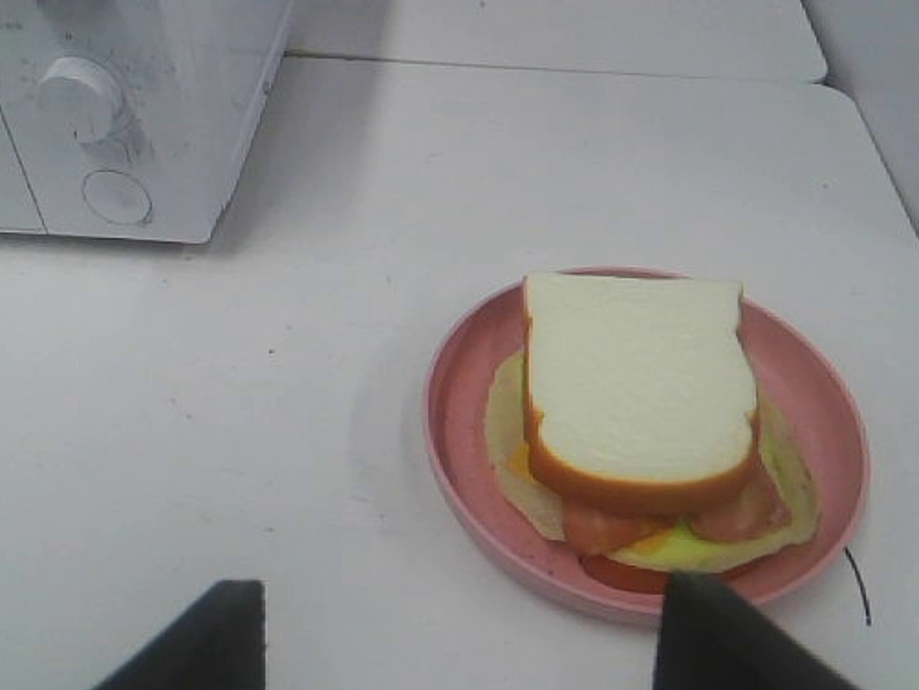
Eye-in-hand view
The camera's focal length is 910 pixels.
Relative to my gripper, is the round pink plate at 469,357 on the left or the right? right
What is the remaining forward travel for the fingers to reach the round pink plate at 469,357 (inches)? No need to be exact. 13
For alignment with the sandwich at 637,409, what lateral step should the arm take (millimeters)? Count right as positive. 83
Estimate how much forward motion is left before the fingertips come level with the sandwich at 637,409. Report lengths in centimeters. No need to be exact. 27
